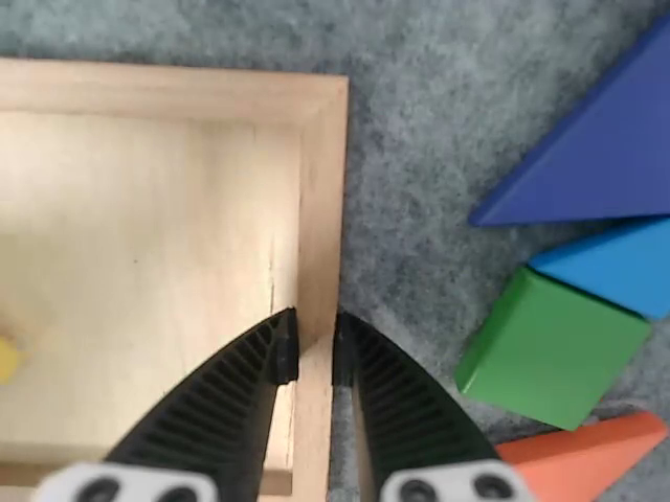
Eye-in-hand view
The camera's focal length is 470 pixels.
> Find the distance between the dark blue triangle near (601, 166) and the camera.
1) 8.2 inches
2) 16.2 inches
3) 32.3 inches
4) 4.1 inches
4)
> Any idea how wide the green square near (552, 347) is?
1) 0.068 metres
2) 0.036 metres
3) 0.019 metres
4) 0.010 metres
2)
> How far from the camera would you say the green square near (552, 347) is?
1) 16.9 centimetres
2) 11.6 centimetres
2)
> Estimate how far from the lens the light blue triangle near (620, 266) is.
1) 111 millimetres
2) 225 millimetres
1)
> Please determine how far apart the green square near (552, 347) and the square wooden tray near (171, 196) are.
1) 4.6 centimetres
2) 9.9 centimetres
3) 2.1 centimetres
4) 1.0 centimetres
2)
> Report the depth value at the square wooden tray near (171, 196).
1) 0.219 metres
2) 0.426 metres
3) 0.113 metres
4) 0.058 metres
3)
